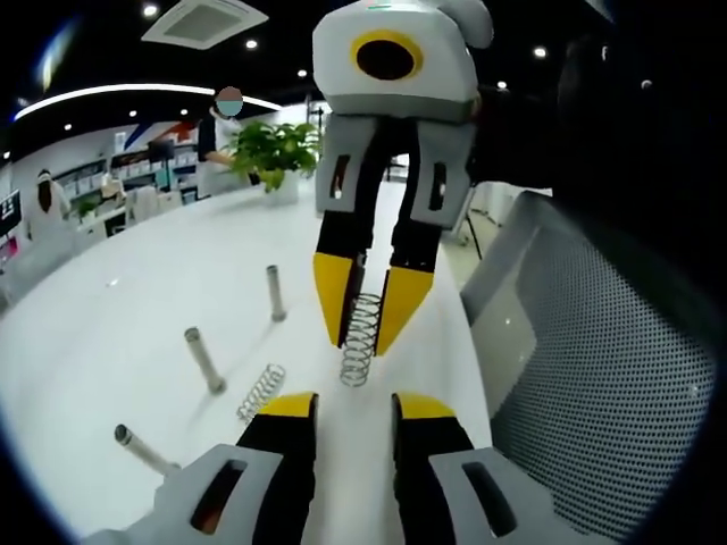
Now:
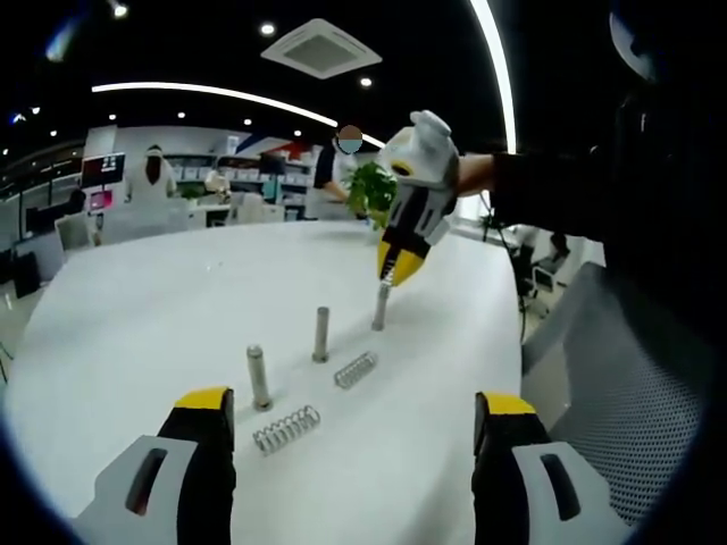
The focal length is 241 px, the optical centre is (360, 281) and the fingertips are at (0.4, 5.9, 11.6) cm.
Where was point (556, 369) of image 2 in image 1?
[511, 311]
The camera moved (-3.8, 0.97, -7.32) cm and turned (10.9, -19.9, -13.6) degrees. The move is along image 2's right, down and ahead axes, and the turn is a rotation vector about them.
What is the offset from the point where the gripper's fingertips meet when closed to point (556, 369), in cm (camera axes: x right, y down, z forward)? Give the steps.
In image 1: (511, 311)
Lens distortion: too large to triangulate
Depth: about 21.3 cm
Right of the camera: about 24.7 cm
Down from the camera: about 11.1 cm
From the fingertips = (right, down, depth) - fingertips = (24.7, 11.1, 21.3) - (0.4, 5.9, 11.6) = (24.3, 5.2, 9.7) cm
Is that point where the fingertips would close? no
